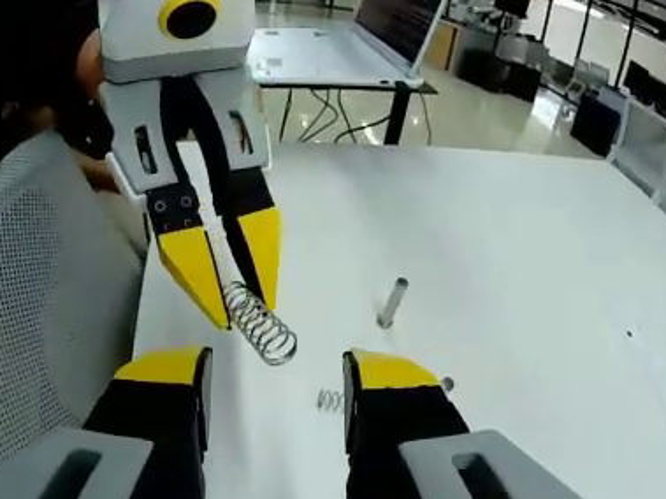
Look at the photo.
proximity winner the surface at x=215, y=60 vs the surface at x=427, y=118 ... The surface at x=215, y=60
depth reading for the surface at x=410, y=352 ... 339 mm
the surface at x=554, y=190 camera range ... 663 mm
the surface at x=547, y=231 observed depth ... 543 mm
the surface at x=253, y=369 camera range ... 297 mm
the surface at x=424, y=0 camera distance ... 460 mm
